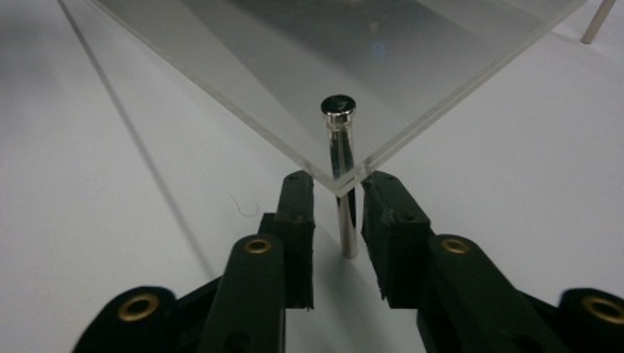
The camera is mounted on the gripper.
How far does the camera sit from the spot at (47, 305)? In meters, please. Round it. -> 0.11
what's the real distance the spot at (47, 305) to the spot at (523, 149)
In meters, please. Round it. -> 0.21
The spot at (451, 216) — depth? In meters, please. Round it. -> 0.13
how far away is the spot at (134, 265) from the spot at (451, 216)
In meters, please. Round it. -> 0.13
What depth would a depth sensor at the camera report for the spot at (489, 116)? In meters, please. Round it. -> 0.16
